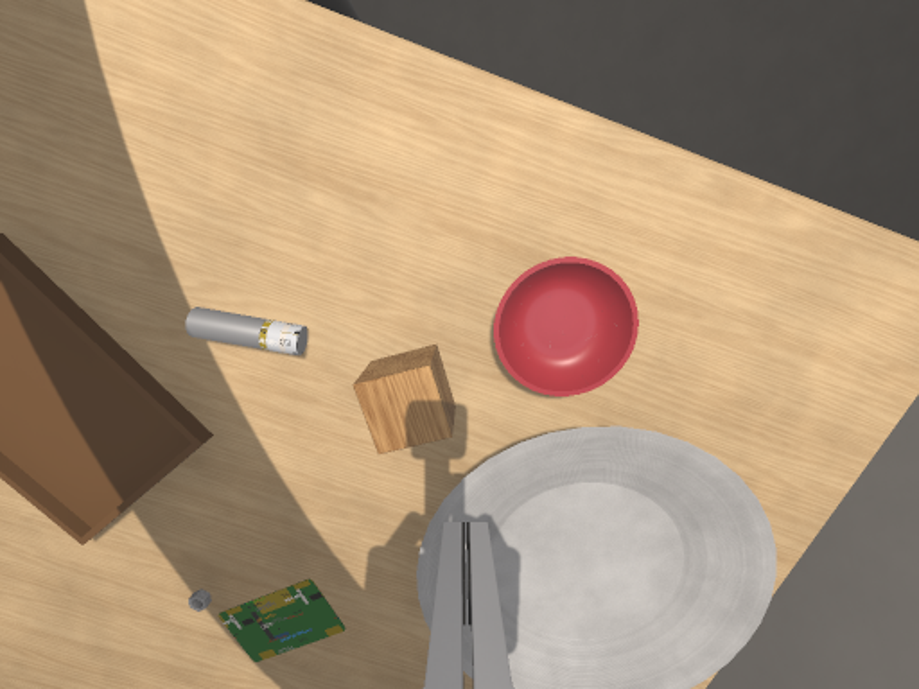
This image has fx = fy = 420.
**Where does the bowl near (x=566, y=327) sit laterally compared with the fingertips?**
0.061 meters right

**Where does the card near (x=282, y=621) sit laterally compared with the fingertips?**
0.139 meters left

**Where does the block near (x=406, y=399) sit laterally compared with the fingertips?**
0.030 meters left

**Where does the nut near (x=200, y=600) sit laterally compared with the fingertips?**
0.196 meters left

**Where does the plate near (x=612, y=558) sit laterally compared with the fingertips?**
0.105 meters right

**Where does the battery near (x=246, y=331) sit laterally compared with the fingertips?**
0.125 meters left

